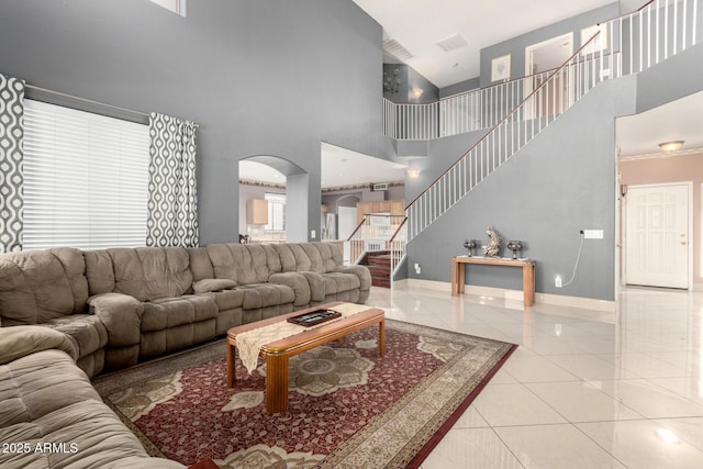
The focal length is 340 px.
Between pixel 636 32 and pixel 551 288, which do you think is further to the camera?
pixel 636 32

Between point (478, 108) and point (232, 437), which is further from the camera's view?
point (478, 108)

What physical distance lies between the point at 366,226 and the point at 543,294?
20.2 feet

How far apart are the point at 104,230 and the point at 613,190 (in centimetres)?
671

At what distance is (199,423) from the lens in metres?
2.02

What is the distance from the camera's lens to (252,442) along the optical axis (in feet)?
6.07

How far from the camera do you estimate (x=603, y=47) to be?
6711mm

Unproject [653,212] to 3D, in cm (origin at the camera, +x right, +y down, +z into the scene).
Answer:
(641, -47, 721)

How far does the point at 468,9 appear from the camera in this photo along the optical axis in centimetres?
681

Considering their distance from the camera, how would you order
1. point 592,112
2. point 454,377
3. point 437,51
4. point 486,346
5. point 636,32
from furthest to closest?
point 437,51 > point 636,32 > point 592,112 > point 486,346 > point 454,377

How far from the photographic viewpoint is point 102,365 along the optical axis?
2619 millimetres

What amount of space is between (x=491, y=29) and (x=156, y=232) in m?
7.90

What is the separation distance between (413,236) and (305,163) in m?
2.82

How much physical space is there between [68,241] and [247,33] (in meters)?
3.58

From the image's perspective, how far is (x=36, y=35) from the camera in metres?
3.14

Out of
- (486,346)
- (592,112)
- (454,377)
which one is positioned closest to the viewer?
(454,377)

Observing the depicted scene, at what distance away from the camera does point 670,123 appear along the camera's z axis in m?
5.19

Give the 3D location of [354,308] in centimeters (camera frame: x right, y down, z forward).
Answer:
(3, 72, 330)

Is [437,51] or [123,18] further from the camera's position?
[437,51]

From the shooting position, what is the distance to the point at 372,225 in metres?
11.3

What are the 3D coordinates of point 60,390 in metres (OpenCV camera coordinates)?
(-1.31, 0.70, 1.53)

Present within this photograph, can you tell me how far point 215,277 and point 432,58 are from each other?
784cm

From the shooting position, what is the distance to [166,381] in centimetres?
259
